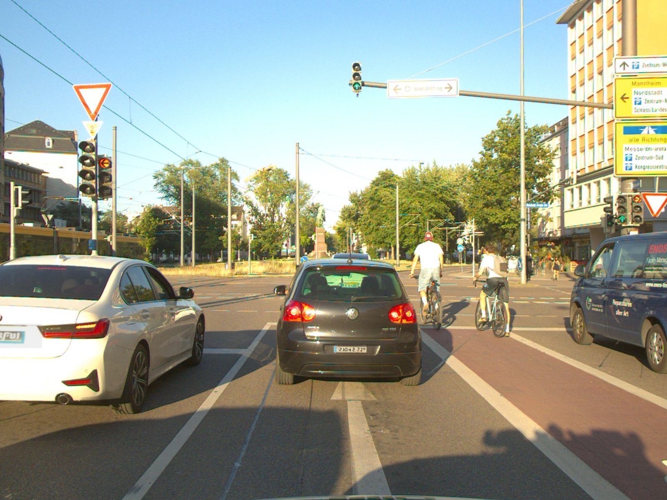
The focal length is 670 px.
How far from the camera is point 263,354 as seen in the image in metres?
10.3

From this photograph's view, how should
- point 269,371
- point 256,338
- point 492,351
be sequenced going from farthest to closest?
point 256,338 > point 492,351 > point 269,371

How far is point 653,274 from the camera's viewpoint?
31.3ft

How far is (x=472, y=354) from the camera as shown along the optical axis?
10.5 metres

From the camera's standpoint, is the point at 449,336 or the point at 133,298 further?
the point at 449,336

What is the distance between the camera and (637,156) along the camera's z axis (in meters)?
19.0

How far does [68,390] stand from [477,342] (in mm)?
8100

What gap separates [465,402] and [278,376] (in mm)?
2433

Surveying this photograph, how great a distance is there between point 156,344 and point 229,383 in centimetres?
136

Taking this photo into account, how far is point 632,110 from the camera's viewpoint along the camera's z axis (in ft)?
62.4

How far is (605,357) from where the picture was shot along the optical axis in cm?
1063

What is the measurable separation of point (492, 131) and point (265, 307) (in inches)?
1832

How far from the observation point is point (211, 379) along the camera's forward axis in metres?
8.30

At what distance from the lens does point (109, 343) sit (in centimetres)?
584

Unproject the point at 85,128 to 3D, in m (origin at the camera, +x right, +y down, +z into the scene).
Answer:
(-4.92, -2.29, 13.41)

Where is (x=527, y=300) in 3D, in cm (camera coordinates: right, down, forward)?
(642, 160, 2219)

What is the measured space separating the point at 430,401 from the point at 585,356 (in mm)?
4512

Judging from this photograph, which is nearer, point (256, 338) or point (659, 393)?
point (659, 393)

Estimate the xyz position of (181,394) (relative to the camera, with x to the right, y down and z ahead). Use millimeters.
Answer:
(-1643, 1497, 7349)

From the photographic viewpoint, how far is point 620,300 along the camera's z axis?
10627 millimetres

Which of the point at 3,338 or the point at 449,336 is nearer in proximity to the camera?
the point at 3,338

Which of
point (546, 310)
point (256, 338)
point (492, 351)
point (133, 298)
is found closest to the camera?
point (133, 298)

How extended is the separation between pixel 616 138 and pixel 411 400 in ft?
47.9
